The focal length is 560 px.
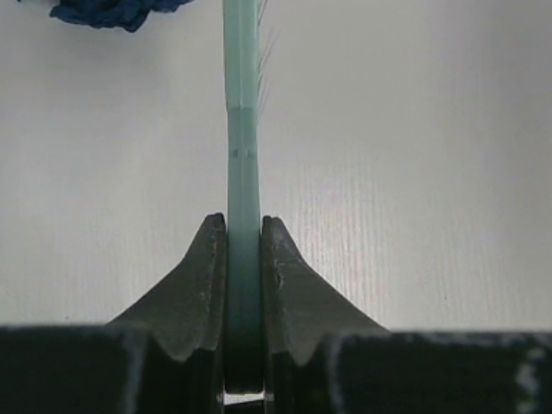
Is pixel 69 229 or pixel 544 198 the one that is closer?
pixel 69 229

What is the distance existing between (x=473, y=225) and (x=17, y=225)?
31.1 cm

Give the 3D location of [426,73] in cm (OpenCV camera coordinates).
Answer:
(10.9, -9.8, 40.4)

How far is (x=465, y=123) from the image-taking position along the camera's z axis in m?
0.413

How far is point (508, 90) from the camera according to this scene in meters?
0.424

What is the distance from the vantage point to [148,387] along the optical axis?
0.044m

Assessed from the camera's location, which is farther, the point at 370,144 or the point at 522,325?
the point at 522,325

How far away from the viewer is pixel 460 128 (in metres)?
0.411

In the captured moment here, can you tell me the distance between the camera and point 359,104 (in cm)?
38.8

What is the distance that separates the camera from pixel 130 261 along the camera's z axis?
34.4 cm

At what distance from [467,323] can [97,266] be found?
0.262m

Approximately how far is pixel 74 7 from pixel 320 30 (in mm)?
163

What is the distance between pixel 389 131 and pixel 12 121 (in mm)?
249

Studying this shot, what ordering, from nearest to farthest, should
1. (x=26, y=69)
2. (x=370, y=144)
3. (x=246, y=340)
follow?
1. (x=246, y=340)
2. (x=26, y=69)
3. (x=370, y=144)

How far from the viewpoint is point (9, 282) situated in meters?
0.324

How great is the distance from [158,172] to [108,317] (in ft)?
0.308

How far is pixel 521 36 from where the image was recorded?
1.403 feet

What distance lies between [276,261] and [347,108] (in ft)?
0.928

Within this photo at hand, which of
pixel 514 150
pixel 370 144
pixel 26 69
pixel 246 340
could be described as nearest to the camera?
pixel 246 340

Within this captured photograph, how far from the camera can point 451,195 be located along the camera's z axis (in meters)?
0.409

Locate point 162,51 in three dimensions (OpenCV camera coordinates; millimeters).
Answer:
(-73, -100, 350)

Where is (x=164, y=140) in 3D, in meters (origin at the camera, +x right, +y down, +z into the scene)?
(-0.071, -0.043, 0.350)

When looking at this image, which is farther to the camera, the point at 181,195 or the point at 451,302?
the point at 451,302
